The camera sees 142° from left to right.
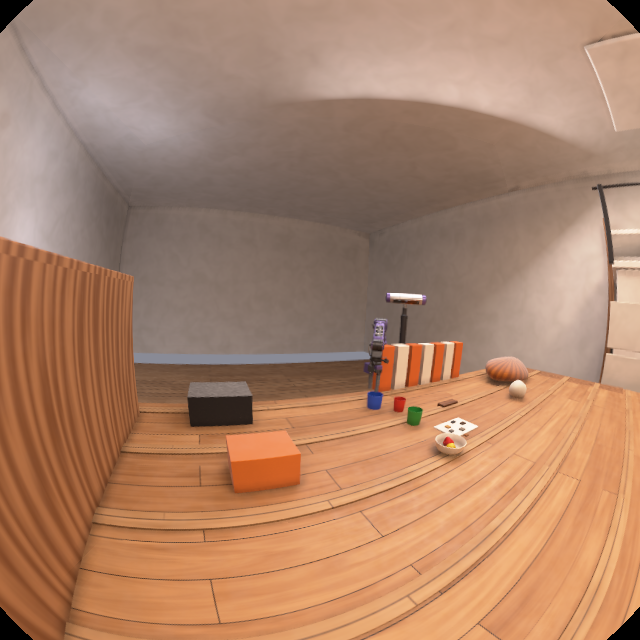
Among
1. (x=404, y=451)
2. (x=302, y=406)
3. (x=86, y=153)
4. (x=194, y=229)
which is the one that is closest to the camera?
(x=404, y=451)

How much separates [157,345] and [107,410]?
5777 millimetres

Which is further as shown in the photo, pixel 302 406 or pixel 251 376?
pixel 251 376

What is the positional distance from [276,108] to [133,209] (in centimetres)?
480.5

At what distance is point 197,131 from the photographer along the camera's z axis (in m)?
2.521

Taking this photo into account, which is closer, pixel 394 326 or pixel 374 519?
pixel 374 519

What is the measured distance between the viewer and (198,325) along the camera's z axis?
576.5 centimetres

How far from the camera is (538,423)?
3.119ft

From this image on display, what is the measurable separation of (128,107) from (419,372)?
411.2cm

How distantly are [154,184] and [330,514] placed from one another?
567.2cm

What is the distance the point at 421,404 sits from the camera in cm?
137.2

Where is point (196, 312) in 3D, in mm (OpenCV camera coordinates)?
(-2957, -180, 5722)

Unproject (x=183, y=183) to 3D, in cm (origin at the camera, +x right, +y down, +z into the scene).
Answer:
(-265.0, -265.0, 406.0)

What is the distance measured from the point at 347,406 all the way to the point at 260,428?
514 mm

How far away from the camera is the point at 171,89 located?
162.9cm

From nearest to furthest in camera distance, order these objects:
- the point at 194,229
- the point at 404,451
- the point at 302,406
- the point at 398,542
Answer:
the point at 398,542, the point at 404,451, the point at 302,406, the point at 194,229

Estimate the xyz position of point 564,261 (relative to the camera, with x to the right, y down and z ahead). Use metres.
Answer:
(3.671, -0.878, 2.583)

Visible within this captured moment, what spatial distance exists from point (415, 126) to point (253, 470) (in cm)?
351.6

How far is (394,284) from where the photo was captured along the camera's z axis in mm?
6471

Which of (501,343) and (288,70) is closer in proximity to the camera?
(288,70)

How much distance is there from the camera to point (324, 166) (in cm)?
367.3

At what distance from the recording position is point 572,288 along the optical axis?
2489 millimetres

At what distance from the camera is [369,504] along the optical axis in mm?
588
